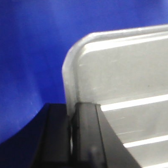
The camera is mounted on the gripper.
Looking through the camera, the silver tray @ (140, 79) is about 13.4 centimetres away.
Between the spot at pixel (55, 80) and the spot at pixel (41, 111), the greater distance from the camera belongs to the spot at pixel (55, 80).
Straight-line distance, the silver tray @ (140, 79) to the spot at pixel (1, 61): 23.6 centimetres.
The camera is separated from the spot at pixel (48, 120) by 9.9 centimetres.
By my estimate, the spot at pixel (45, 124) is 9.2 centimetres from the camera.
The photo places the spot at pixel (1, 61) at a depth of 30.5 centimetres.
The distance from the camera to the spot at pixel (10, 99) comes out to 29.8 centimetres.
